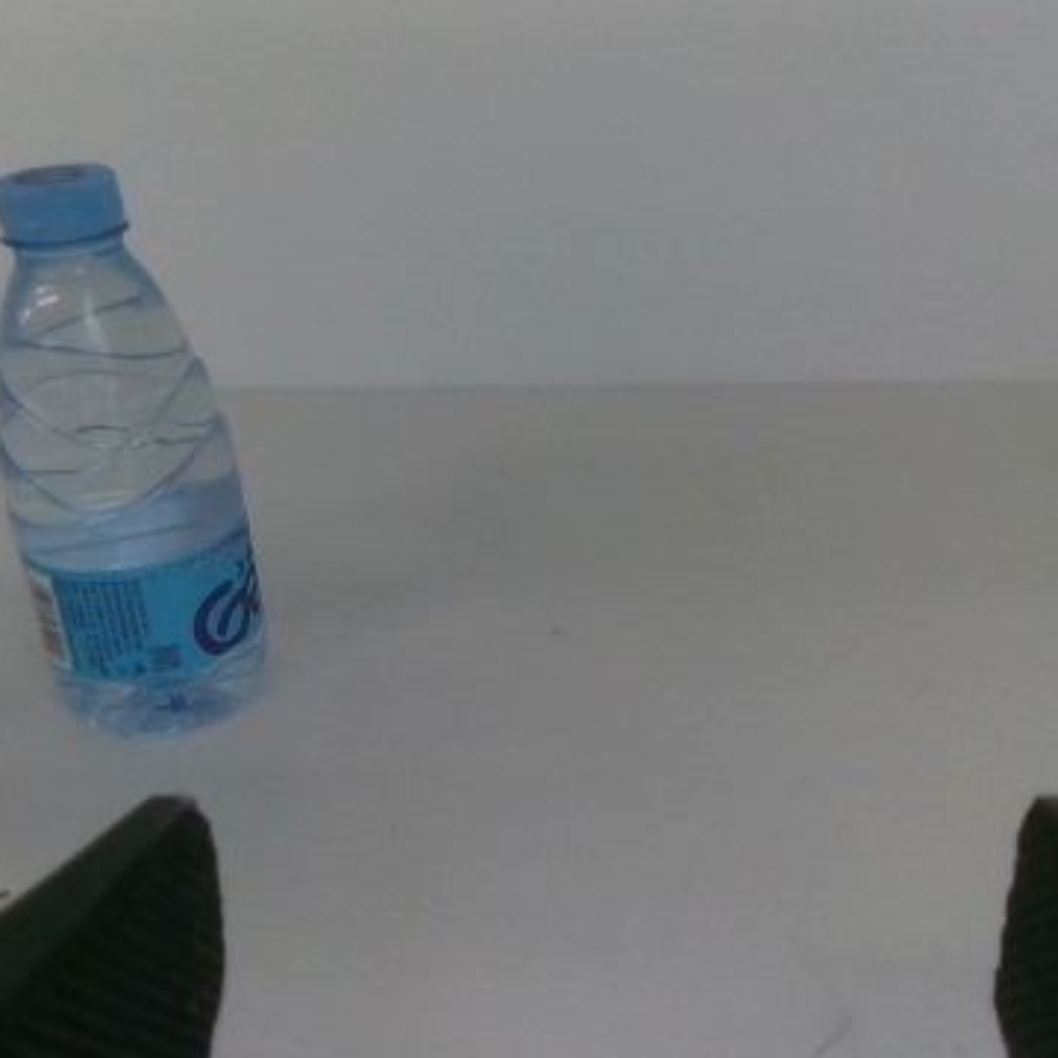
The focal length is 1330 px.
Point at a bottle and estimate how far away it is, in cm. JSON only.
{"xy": [124, 498], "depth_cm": 36.7}
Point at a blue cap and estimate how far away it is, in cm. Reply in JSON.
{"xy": [60, 201], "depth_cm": 33.8}
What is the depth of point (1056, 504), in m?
0.529
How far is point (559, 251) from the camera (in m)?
0.622
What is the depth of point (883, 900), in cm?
33.4
